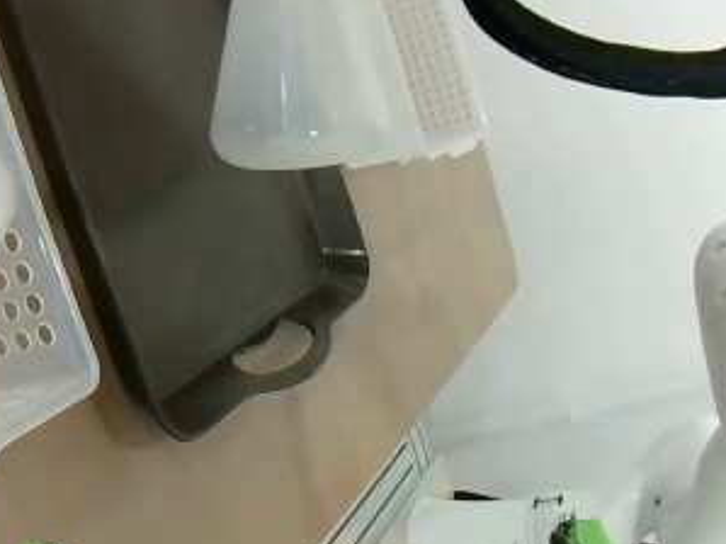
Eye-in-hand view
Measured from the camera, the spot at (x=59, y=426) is 38.0 centimeters away.
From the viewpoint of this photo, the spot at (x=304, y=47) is 43.8 centimeters away.
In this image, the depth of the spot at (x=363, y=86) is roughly 45.2 centimeters.
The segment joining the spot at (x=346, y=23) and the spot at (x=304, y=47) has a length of 2.6 centimeters.
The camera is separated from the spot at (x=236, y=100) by 45.4 centimeters.
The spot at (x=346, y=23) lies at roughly 44.5 centimeters from the camera.
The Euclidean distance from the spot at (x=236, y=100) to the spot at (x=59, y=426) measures 19.1 centimeters.
